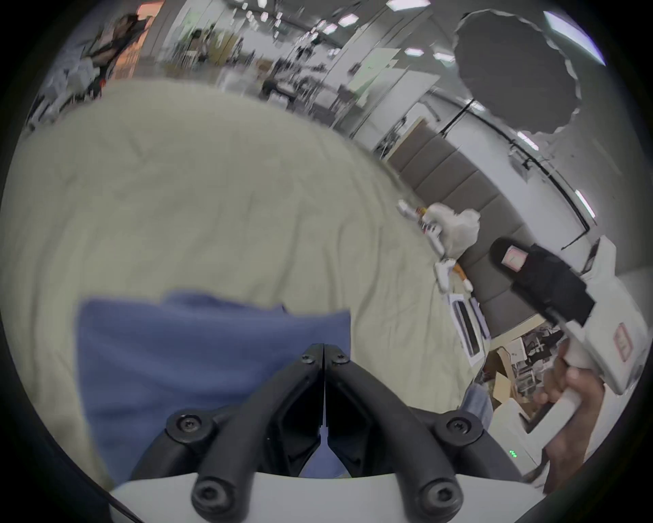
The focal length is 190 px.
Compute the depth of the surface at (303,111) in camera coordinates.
2.891 metres
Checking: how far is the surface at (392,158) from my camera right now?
1.002 metres
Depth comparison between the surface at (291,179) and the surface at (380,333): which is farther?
the surface at (291,179)
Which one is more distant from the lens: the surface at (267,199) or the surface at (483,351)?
the surface at (483,351)
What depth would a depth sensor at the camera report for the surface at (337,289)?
0.244 metres
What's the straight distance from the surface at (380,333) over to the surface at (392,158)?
1.088 metres
